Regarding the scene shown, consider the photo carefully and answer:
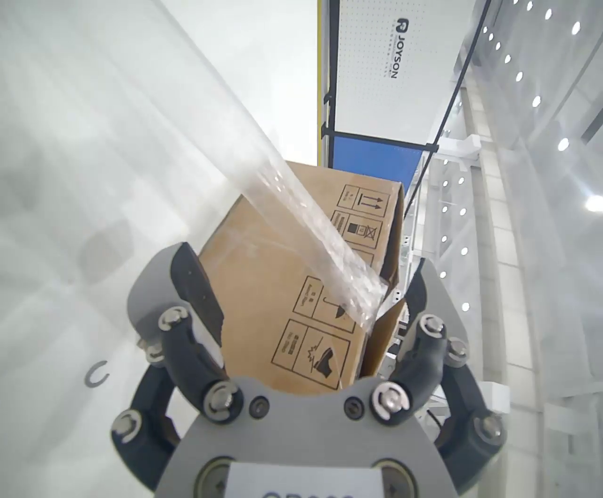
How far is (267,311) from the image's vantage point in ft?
0.566

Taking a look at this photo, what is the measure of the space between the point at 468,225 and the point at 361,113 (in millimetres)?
6406

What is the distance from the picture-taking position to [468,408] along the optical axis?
0.064 metres

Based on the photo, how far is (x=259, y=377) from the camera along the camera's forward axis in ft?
0.487

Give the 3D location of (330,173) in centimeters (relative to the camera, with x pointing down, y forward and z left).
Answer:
(-8.4, 25.0, -2.6)

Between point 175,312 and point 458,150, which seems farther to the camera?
point 458,150

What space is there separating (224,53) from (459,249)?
8.270m

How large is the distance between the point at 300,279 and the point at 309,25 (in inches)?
13.03

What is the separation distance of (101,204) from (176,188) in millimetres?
53

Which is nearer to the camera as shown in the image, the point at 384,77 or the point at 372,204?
the point at 372,204

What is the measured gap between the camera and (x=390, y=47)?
165.2cm

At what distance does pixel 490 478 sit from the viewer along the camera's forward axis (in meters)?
4.416

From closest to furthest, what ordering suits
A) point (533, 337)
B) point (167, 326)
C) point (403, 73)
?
point (167, 326) → point (403, 73) → point (533, 337)

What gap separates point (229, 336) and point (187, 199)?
4.47 inches

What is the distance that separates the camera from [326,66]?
1907mm

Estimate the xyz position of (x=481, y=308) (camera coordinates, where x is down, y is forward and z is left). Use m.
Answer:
(1.760, 6.485, -5.156)

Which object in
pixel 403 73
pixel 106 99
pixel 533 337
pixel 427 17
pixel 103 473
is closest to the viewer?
pixel 106 99

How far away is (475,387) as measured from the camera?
68 mm

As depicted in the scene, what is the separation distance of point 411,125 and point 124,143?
244.8cm

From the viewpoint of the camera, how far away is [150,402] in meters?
0.068

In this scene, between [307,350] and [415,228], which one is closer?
[307,350]

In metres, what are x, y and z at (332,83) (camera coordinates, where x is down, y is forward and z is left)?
(-1.511, 2.004, -0.222)

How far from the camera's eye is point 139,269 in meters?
0.156
